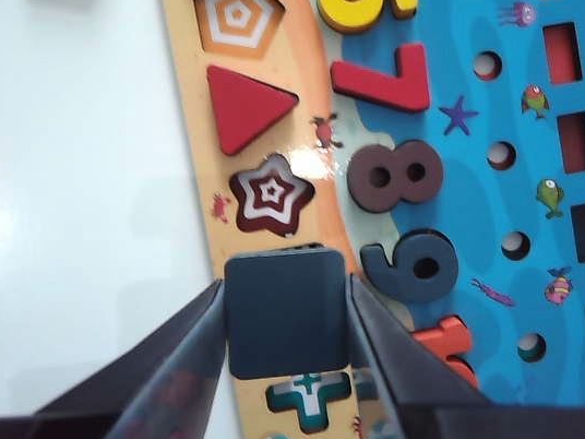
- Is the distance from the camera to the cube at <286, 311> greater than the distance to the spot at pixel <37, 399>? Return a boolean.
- False
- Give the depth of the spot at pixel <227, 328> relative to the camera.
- Approximately 11.5cm
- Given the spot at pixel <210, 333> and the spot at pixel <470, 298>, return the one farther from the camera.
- The spot at pixel <470, 298>
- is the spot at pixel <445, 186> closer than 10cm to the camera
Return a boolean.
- False
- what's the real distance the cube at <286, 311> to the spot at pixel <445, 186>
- Approximately 12.3cm
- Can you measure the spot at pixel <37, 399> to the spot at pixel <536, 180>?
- Approximately 22.9cm
